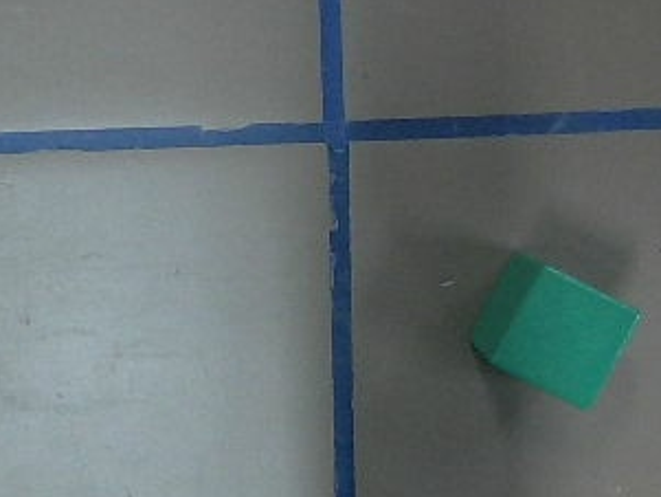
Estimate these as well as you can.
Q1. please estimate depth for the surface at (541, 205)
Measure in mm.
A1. 490 millimeters

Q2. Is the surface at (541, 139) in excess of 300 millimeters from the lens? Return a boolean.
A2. true

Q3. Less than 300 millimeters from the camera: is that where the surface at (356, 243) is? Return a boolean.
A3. false

